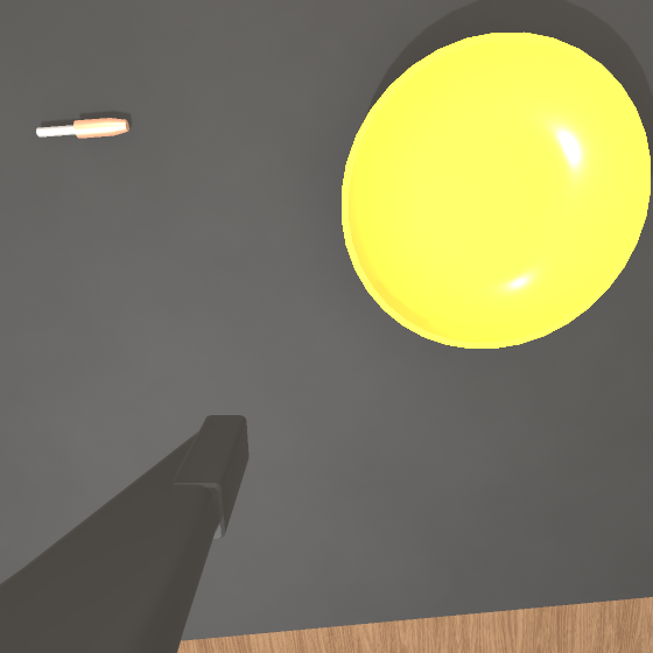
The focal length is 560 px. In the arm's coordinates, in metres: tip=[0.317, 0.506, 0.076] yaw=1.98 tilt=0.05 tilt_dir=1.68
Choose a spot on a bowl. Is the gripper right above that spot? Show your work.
Bowl: at (496, 190)
Where the gripper would land: (379, 262)
Error right in the picture ≈ 0.055 m
Error up in the picture ≈ 0.029 m
Picture right, in the arm's axes = (cos(yaw), sin(yaw)) = (cos(1.98), sin(1.98)) = (-0.398, 0.917)
Picture up, in the arm's axes = (-sin(yaw), cos(yaw)) = (-0.917, -0.398)
Move = error right × picture right + error up × picture up = 0.055 × (-0.398, 0.917) + 0.029 × (-0.917, -0.398) = (-0.048, 0.039) m
Target = tip + move = (0.317, 0.506) + (-0.048, 0.039) = (0.269, 0.545) m
Length of the move = √((-0.048)² + 0.039²) = 0.062 m
Lined up (within 0.02 m)? 0.062 ≥ 0.02, so no
